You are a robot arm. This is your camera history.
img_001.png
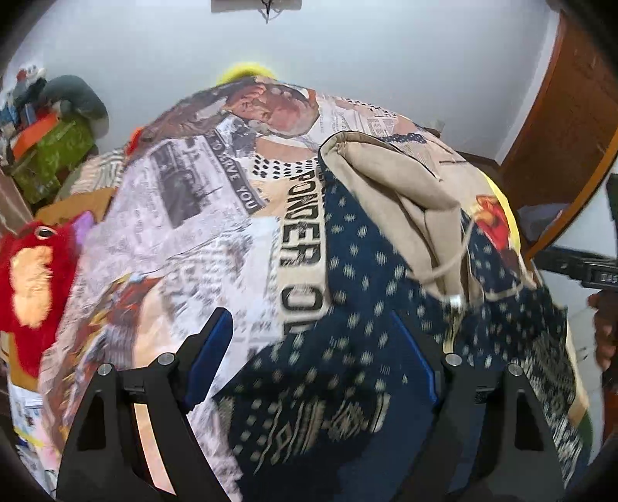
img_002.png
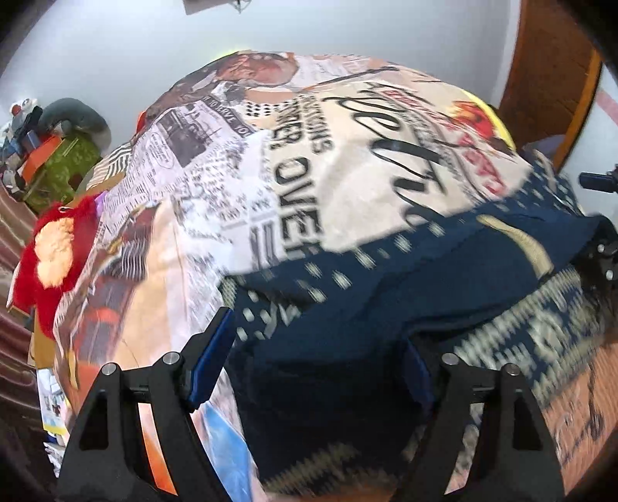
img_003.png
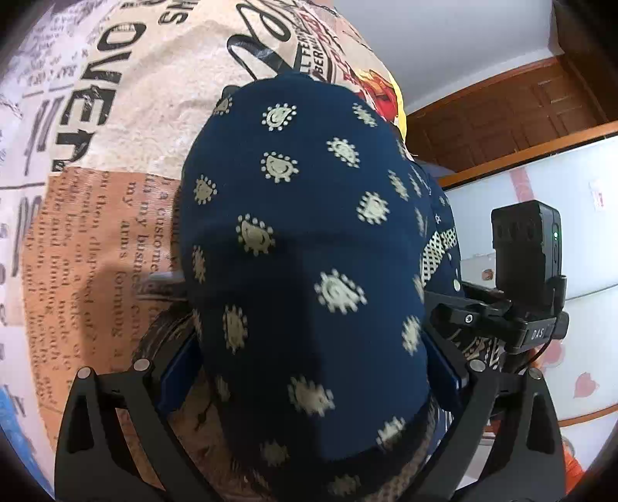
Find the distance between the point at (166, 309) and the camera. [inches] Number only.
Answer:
4.3
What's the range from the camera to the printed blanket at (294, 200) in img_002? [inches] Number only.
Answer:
9.6
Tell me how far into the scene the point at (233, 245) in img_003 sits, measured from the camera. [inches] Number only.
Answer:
2.8
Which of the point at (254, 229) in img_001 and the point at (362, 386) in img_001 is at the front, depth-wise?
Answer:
point at (362, 386) in img_001
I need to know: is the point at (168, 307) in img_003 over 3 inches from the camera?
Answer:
yep
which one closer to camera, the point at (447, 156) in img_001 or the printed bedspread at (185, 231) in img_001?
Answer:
printed bedspread at (185, 231) in img_001
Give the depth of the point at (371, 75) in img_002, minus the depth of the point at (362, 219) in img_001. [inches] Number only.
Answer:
6.0
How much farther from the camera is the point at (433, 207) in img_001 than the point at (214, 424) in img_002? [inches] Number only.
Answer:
2.3
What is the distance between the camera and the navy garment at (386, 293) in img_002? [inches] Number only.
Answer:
6.0
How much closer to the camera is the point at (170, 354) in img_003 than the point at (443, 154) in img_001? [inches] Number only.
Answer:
13.5
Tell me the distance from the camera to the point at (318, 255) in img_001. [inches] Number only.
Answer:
9.2
